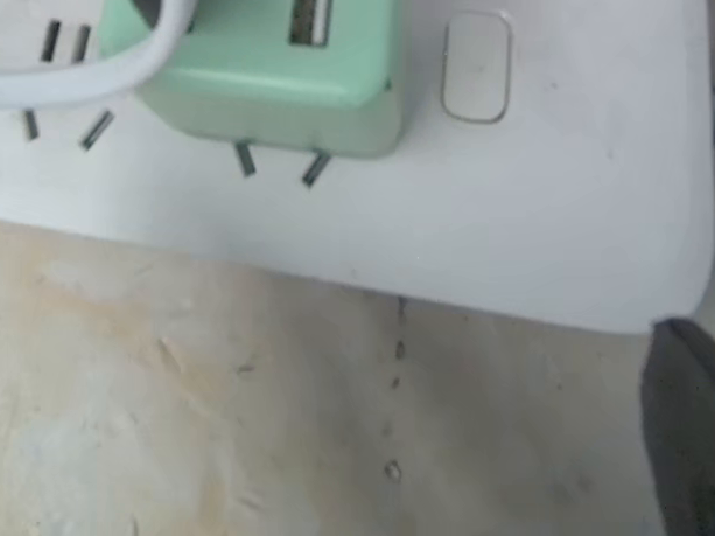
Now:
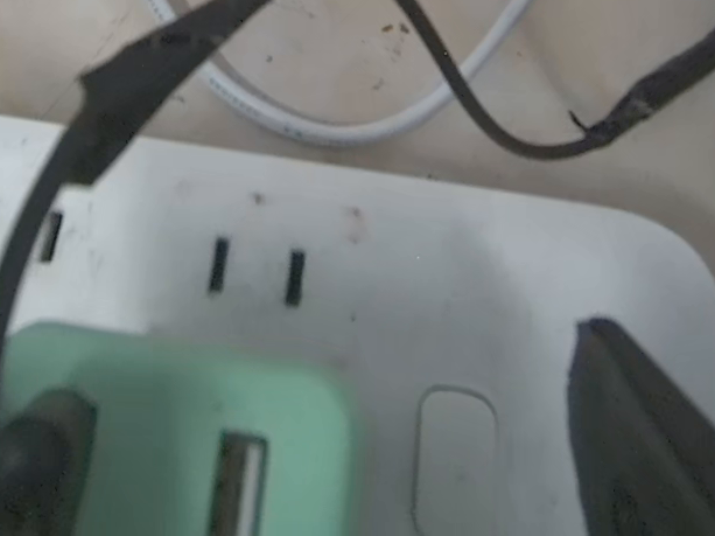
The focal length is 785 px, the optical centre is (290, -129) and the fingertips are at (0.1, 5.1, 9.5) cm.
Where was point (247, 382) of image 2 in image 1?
out of view
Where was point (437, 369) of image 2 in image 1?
out of view
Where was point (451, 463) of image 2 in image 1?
[473, 59]
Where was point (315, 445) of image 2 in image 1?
out of view
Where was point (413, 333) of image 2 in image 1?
out of view
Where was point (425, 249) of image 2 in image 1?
out of view
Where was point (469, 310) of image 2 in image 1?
out of view
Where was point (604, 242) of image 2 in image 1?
out of view
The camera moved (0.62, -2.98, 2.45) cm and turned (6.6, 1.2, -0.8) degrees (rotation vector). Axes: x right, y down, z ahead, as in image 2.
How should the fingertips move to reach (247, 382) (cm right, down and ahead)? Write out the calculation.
Same point in image 1: out of view, so can't triangulate
Depth ≈ 8.3 cm
Right of the camera ≈ -0.4 cm
Down from the camera ≈ 5.0 cm
Offset = (right, down, depth) - fingertips = (-0.4, 5.0, 8.3) - (0.1, 5.1, 9.5) = (-0.5, -0.1, -1.2) cm
Is that point where the fingertips would close? yes
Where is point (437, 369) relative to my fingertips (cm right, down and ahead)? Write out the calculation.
Same point in image 1: out of view, so can't triangulate
Depth ≈ 11.9 cm
Right of the camera ≈ 2.2 cm
Down from the camera ≈ 7.0 cm
Offset = (right, down, depth) - fingertips = (2.2, 7.0, 11.9) - (0.1, 5.1, 9.5) = (2.1, 1.9, 2.4) cm
Is that point where the fingertips would close? no
